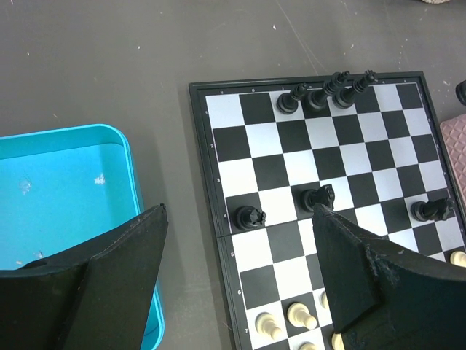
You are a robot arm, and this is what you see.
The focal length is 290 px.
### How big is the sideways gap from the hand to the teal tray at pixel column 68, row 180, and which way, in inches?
left: 6.3 in

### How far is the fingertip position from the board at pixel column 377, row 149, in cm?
~25.5 cm

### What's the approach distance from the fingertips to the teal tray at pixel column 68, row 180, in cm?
~8.3 cm

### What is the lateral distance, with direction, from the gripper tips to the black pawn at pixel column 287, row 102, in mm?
right: 51 mm

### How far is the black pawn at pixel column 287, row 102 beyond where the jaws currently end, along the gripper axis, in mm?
~173 mm

